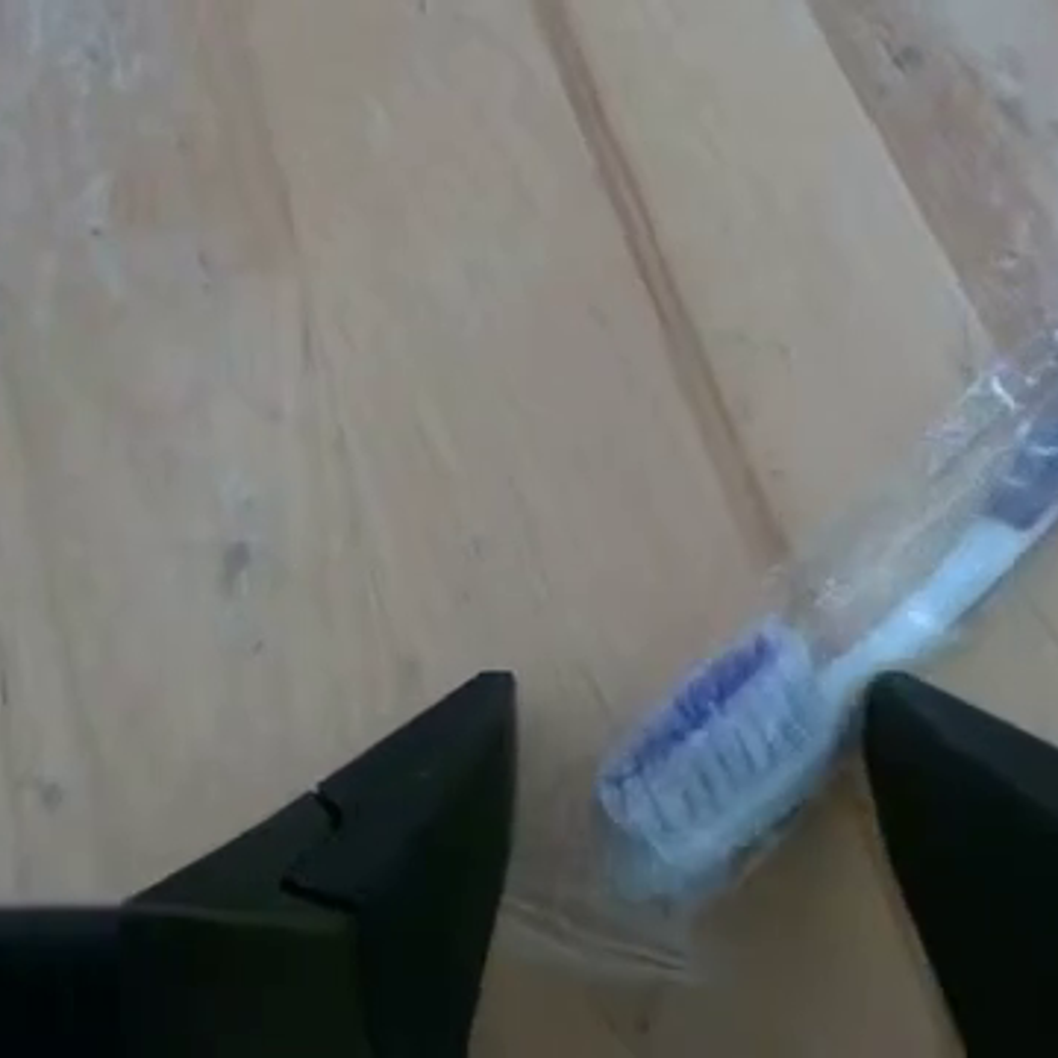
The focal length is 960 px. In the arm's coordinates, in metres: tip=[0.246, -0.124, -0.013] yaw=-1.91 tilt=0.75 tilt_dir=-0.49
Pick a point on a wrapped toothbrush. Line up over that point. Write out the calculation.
Wrapped toothbrush: at (1033, 501)
Spot straight below the gripper: (686, 704)
Offset right in the picture ≈ 0.041 m
Offset up in the picture ≈ 0.023 m
Picture right, in the arm's axes = (cos(yaw), sin(yaw)) = (cos(-1.91), sin(-1.91)) = (-0.333, -0.943)
Picture up, in the arm's axes = (-sin(yaw), cos(yaw)) = (0.943, -0.333)
Move = offset right · picture right + offset up · picture up = 0.041 · (-0.333, -0.943) + 0.023 · (0.943, -0.333) = (0.008, -0.046) m
Target = tip + move = (0.246, -0.124) + (0.008, -0.046) = (0.254, -0.170) m
Distance to move = √(0.008² + (-0.046)²) = 0.047 m
Already lined up (within 0.02 m)? 0.047 ≥ 0.02, so no
